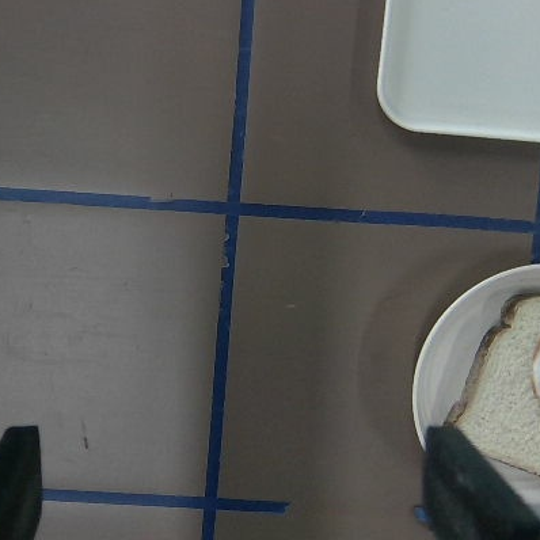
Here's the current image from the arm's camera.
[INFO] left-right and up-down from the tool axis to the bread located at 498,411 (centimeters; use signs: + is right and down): [23.0, 12.7]
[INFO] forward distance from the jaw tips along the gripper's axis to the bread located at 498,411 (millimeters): 309
